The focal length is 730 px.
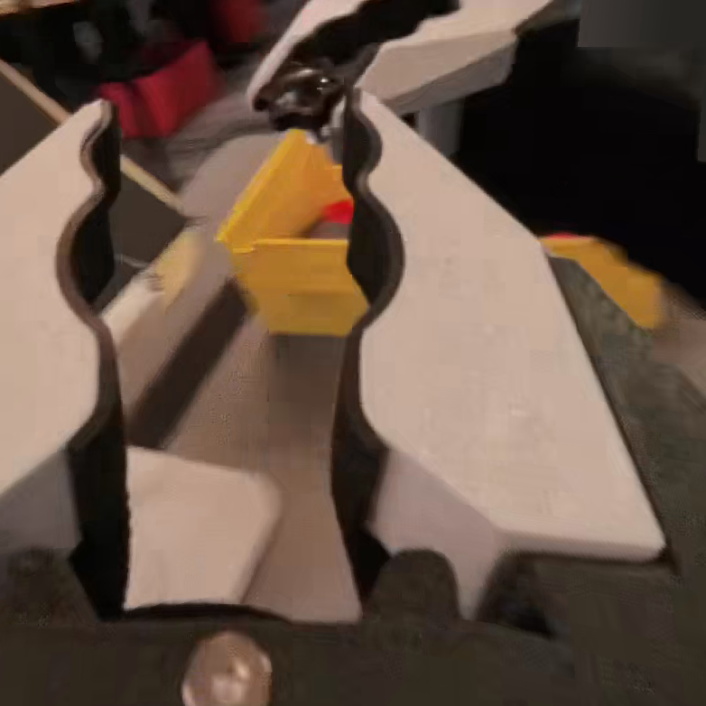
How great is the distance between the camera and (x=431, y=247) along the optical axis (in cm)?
9.6

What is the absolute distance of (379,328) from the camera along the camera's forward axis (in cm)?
8.5

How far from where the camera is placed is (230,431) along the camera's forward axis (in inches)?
21.34

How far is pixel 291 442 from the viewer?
1.728 feet

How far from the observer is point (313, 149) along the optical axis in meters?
0.699

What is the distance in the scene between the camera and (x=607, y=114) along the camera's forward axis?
0.945ft

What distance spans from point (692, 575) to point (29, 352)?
0.064m

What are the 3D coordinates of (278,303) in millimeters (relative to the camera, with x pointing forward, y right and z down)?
(580, -61, -42)

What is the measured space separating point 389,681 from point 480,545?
0.017 meters

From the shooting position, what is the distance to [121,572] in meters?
0.451

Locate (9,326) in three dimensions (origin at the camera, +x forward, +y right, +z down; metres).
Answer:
(0.079, -0.039, -0.003)

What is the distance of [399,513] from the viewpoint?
7.7 cm

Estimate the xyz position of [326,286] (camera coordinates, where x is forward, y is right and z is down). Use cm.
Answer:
(55.1, -2.2, -5.3)

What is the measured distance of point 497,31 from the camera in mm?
200

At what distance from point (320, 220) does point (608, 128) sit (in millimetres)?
446
